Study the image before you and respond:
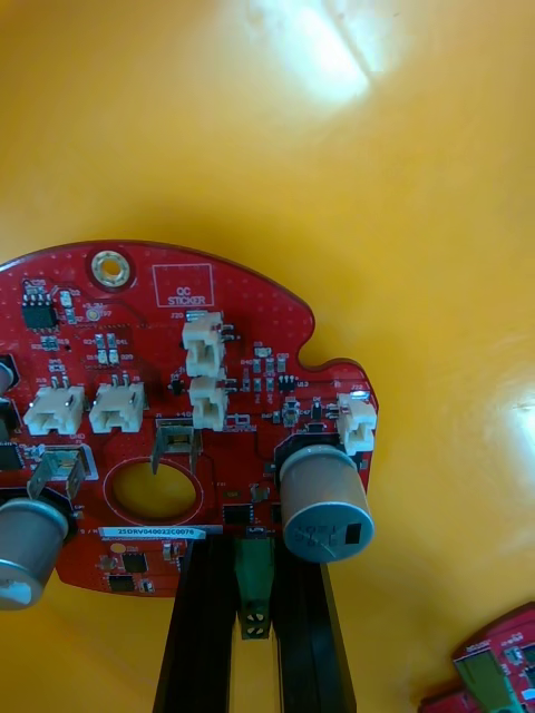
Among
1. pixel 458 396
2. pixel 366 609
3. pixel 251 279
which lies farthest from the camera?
pixel 366 609

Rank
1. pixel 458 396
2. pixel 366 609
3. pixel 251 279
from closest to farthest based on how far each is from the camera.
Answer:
pixel 251 279, pixel 458 396, pixel 366 609

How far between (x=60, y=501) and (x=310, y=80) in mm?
94

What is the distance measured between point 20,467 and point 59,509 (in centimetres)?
1.2

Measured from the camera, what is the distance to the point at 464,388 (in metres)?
0.094

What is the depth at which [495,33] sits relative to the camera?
7.3 cm

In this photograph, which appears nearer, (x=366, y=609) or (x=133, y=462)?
(x=133, y=462)

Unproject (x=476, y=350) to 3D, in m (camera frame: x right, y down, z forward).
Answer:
(0.046, 0.001, 0.091)

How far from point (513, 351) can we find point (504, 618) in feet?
0.254

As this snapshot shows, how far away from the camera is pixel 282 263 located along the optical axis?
0.085 meters

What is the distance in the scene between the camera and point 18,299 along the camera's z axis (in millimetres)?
72

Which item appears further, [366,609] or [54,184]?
[366,609]

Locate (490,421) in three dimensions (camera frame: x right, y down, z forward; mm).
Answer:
(52, 17, 97)

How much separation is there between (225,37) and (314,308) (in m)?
0.050

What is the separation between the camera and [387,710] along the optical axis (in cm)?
13.0

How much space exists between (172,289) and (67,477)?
4.3cm

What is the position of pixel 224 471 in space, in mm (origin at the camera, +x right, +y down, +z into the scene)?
(-6, 25, 87)

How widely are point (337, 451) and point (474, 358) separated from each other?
0.036 metres

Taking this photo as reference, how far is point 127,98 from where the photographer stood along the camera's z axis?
0.075 metres

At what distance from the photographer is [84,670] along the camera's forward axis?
0.384 ft

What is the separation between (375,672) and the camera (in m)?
0.124

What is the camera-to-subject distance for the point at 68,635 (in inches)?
4.54

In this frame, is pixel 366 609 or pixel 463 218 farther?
pixel 366 609
